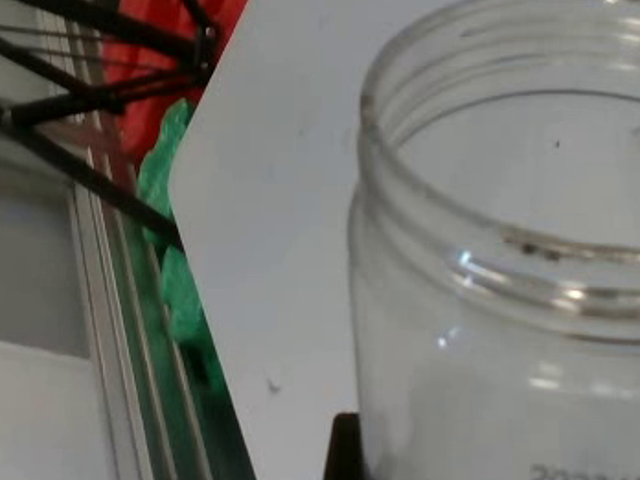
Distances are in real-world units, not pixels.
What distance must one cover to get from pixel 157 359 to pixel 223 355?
0.22 m

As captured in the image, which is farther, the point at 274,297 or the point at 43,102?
the point at 43,102

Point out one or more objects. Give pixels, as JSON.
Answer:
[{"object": "jar", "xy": [602, 328]}]

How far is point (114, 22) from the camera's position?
939 mm

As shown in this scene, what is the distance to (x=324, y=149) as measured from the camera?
24.93 inches

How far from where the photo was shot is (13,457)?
0.83 m

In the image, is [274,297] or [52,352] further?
[52,352]

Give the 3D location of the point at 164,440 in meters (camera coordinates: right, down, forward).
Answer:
(-0.113, 0.146, 0.806)

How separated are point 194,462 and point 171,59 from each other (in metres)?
0.37

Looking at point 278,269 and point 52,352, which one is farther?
point 52,352

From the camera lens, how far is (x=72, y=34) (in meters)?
1.40

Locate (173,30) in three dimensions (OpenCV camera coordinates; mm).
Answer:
(-149, -213, 1141)

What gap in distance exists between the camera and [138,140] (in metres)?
1.11

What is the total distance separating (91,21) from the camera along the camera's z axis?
93.3cm

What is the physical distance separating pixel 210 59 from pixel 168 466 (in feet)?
1.19

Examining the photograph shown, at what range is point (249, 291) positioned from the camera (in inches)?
26.38

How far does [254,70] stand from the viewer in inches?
29.82

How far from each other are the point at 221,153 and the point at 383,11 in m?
0.20
